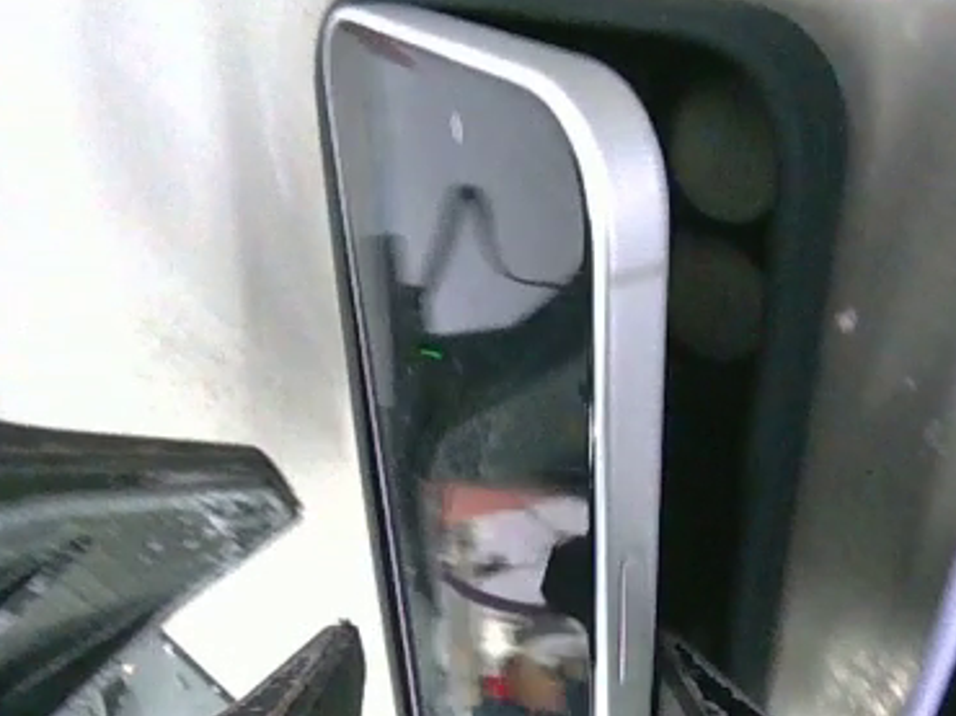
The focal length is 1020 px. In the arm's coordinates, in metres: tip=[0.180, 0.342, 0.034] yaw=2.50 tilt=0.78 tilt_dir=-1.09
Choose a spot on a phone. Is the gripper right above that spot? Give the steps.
Phone: pixel (499, 182)
Where the gripper would land: (498, 644)
Error right in the picture ≈ 0.002 m
Error up in the picture ≈ 0.068 m
Picture right, in the arm's axes = (cos(yaw), sin(yaw)) = (cos(2.50), sin(2.50)) = (-0.801, 0.598)
Picture up, in the arm's axes = (-sin(yaw), cos(yaw)) = (-0.598, -0.801)
Move = error right × picture right + error up × picture up = 0.002 × (-0.801, 0.598) + 0.068 × (-0.598, -0.801) = (-0.042, -0.053) m
Goal = tip + move = (0.180, 0.342) + (-0.042, -0.053) = (0.138, 0.289) m
Distance to move = √((-0.042)² + (-0.053)²) = 0.068 m
Lined up (within 0.02 m)? 0.068 ≥ 0.02, so no
